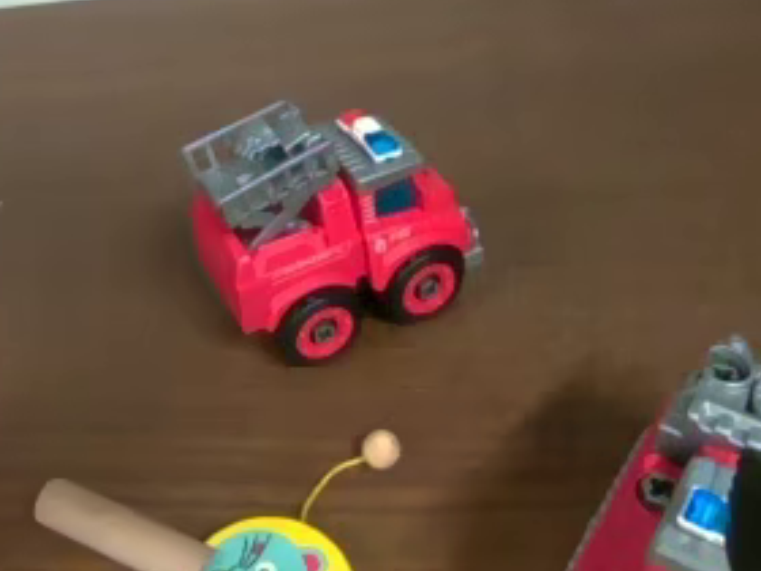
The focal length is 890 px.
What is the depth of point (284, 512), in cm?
27.6
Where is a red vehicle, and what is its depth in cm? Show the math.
Position in the image: (332, 227)
Endpoints: (212, 277), (433, 171)
Apparent span = sqrt((433 - 212)^2 + (277 - 171)^2) = 245 px
True span ≈ 8.7 cm
Distance from the camera = focal length * true span / apparent span = 890 * 8.7 / 245 = 31.6 cm
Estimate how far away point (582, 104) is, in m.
0.436
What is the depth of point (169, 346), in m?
0.340
